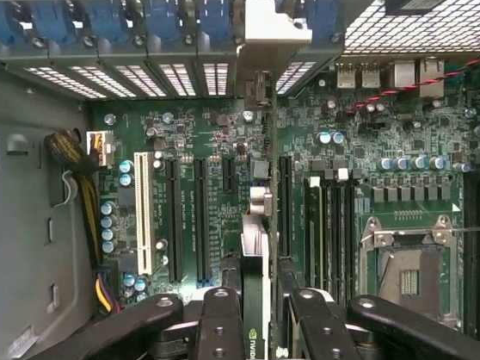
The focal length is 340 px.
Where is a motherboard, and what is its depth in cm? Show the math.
Pixel: (371, 218)
Endpoints: (102, 211), (467, 198)
Size in the image = √((467 - 102)² + (211 - 198)²) = 365 px
True size ≈ 27.3 cm
Depth = focal length · true size / size in the image = 340 · 27.3 / 365 = 25.4 cm
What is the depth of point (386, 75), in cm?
23.4
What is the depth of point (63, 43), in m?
0.13
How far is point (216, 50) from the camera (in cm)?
14.1
